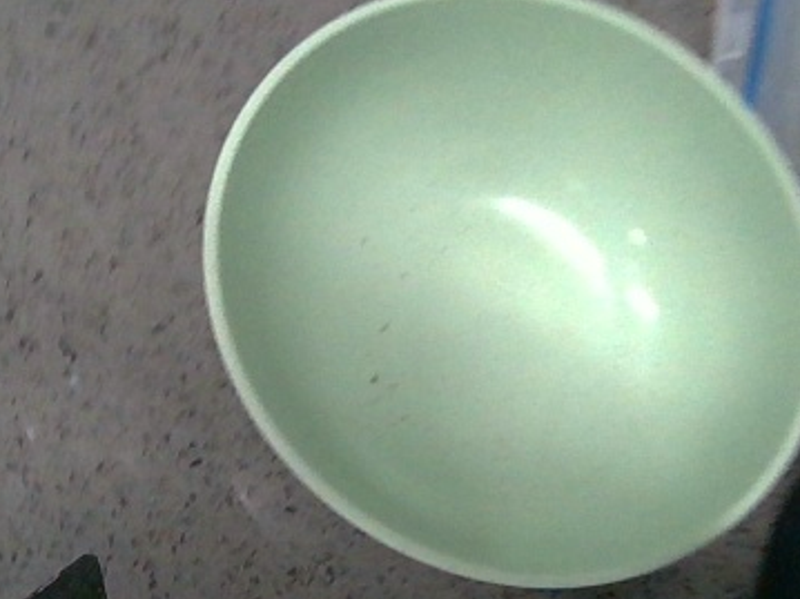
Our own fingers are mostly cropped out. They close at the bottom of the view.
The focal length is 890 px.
- finger-to-green bowl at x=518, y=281 gap: 141 mm
